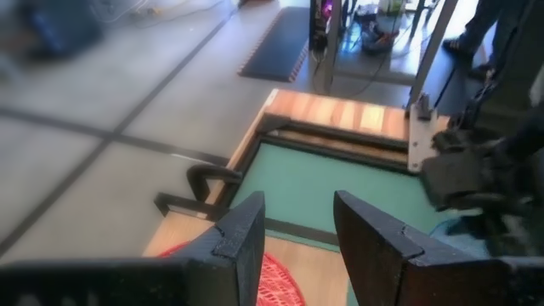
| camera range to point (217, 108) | 1940mm. |
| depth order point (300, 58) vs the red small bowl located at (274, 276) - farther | Point (300, 58). |
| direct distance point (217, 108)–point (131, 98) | 717mm. |
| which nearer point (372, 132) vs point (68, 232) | Point (372, 132). |
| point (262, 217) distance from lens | 91mm. |
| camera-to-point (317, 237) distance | 280mm. |
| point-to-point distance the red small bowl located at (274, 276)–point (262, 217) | 181mm. |
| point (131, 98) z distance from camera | 2086mm. |
